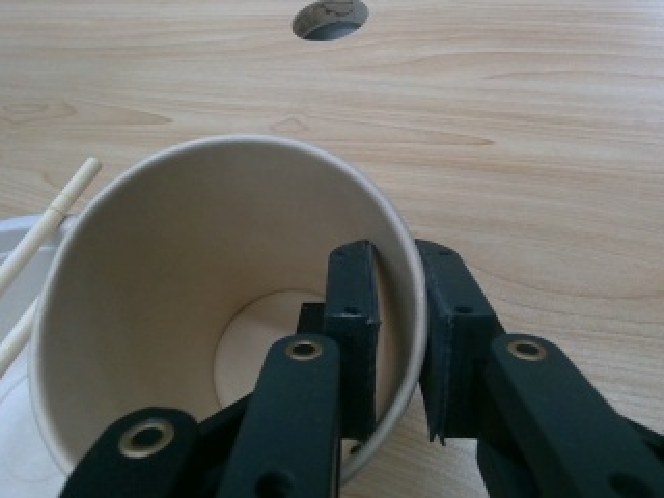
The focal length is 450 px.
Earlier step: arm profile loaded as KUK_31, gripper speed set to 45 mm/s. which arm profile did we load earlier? KUK_31
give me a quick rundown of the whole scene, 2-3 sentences A dark two-jaw gripper has one jaw inside a pale, empty-looking cup and the other outside its rim. The surface is light wood grain with a round hole near the top of the view. At the left edge there are two thin pale sticks and part of a white item.
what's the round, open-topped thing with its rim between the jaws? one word Cup
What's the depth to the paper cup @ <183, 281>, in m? About 0.145 m.
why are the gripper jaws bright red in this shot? They aren't red, the gripper jaws are dark, close to black.
